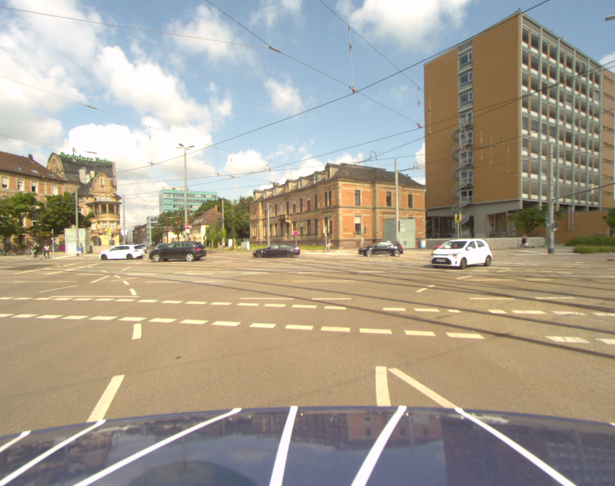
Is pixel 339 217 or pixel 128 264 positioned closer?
pixel 128 264

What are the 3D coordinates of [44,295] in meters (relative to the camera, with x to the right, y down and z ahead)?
(-8.79, 1.76, 10.31)

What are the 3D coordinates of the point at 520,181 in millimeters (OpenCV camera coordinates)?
(34346, -9897, 53564)

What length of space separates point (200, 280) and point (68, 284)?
5345 mm

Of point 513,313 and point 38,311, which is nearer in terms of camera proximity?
point 513,313

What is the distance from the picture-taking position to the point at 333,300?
9.01m

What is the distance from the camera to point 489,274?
14.5 metres

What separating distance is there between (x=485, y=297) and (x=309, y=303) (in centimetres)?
495

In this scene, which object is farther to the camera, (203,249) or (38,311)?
(203,249)

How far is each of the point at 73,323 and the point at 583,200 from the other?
8457 centimetres

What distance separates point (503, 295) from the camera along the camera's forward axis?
9467 mm

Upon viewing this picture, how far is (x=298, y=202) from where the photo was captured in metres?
61.3

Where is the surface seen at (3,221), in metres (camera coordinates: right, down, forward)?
(-47.99, -3.42, 48.57)

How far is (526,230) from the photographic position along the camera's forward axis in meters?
56.4

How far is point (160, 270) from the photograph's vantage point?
18857 millimetres

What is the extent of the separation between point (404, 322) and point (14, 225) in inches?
2710

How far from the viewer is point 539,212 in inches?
2024

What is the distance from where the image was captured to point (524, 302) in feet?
27.6

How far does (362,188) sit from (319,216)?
10.4 m

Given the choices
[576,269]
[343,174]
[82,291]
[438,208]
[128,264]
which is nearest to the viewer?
[82,291]

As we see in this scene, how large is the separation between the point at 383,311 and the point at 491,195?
5897 centimetres

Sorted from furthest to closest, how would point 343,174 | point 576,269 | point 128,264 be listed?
point 343,174, point 128,264, point 576,269

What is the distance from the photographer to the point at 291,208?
2372 inches
